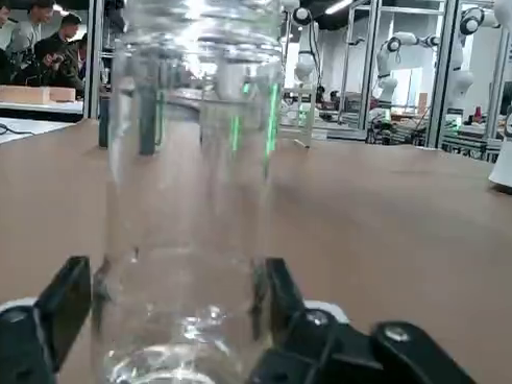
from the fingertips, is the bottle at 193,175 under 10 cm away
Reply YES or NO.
YES
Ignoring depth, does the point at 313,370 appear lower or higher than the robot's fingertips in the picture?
lower
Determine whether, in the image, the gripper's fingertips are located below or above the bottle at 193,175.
below
